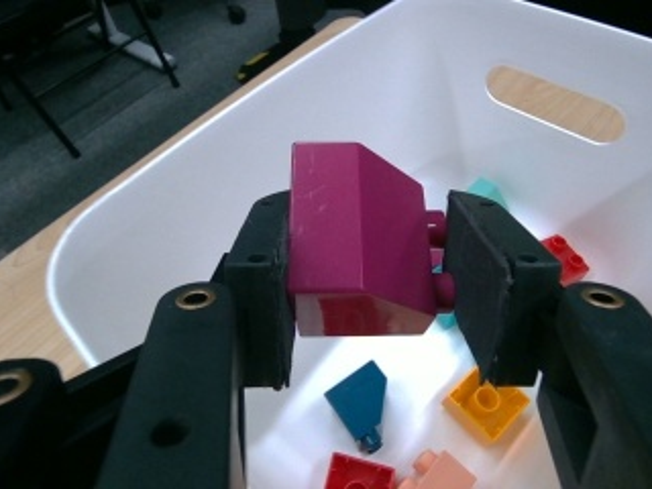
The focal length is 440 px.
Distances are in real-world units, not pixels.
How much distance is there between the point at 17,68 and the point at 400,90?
7.092ft

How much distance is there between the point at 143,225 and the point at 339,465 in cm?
14.6

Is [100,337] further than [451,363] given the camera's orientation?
No

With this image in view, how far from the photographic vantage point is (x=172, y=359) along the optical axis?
6.1 centimetres

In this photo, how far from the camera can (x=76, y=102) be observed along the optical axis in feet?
5.554

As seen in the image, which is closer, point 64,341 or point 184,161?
point 184,161

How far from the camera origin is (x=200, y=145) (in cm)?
19.3

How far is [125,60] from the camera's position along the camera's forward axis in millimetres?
1847

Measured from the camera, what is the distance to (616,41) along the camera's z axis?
20.7cm

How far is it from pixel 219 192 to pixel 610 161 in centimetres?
21.7

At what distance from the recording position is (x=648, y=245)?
245mm

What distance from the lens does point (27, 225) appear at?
1338mm

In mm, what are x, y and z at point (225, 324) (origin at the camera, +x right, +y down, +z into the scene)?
(-15, 12, 68)

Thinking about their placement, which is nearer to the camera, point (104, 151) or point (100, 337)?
point (100, 337)

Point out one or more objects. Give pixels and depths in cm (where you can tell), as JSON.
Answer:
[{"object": "magenta brick", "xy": [353, 239]}, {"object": "white bin", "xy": [628, 204], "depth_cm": 24.9}]

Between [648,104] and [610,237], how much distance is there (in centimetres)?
8.9

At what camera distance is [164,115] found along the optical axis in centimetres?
160.0

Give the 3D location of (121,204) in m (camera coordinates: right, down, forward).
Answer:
(-0.081, -0.016, 0.179)
